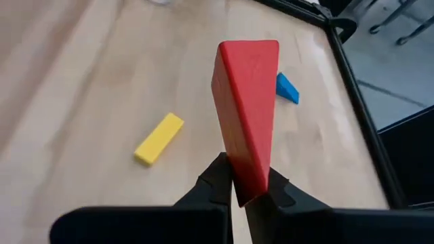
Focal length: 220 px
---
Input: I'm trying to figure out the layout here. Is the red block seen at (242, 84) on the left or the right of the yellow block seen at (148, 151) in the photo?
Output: right
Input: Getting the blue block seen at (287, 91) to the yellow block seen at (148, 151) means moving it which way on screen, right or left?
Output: left
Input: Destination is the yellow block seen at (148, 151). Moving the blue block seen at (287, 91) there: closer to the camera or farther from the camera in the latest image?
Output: closer
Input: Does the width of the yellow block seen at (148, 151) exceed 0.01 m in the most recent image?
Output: Yes.
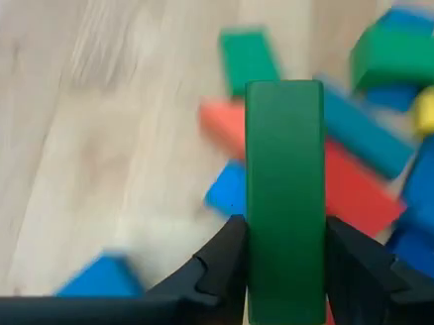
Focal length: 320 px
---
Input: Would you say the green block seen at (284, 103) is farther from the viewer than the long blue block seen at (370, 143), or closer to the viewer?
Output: closer
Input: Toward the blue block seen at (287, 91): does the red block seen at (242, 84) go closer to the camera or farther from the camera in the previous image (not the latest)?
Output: farther
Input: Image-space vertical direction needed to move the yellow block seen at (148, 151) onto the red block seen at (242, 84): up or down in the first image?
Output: up
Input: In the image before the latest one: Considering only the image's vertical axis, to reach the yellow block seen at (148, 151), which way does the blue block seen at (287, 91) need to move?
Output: down
